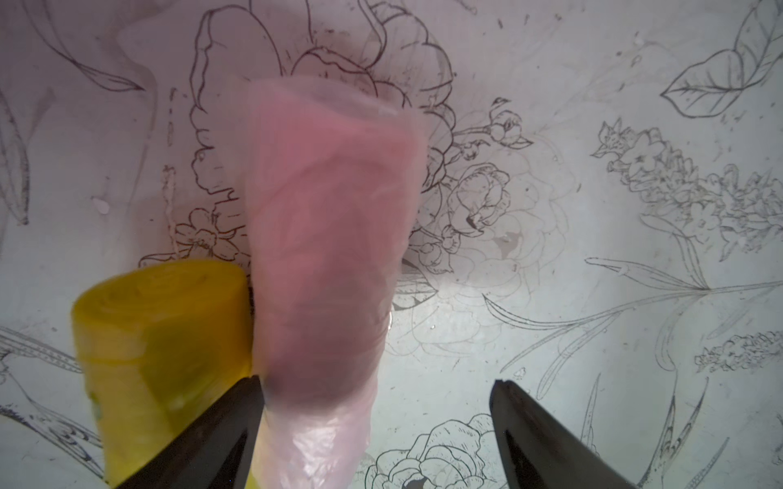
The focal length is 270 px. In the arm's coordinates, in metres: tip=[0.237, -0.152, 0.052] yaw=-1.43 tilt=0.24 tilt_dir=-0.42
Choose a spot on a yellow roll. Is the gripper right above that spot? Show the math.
Yellow roll: at (161, 322)
Going straight down, the gripper lands at: (377, 383)
Offset right in the picture ≈ -0.064 m
Offset up in the picture ≈ 0.030 m
Picture right, in the arm's axes = (cos(yaw), sin(yaw)) = (cos(-1.43), sin(-1.43)) = (0.140, -0.990)
Picture up, in the arm's axes = (-sin(yaw), cos(yaw)) = (0.990, 0.140)
Move = offset right · picture right + offset up · picture up = -0.064 · (0.140, -0.990) + 0.030 · (0.990, 0.140) = (0.021, 0.068) m
Goal = tip + move = (0.237, -0.152) + (0.021, 0.068) = (0.258, -0.084) m
Distance to move = √(0.021² + 0.068²) = 0.071 m
Lined up (within 0.02 m)? 0.071 ≥ 0.02, so no
